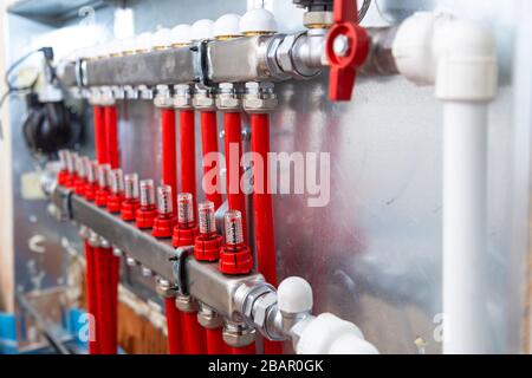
how far between the nut at pixel <238, 334> and the chrome fitting at pixel <259, 97> Answer: From the nut at pixel <238, 334> to the chrome fitting at pixel <259, 97> it is 221 mm.
Tell me how wide the chrome fitting at pixel <259, 97> is. Answer: For the chrome fitting at pixel <259, 97>, the width is 30 mm.
Need the nut at pixel <238, 334>'s length. Answer: The real-world length of the nut at pixel <238, 334> comes to approximately 30 mm.
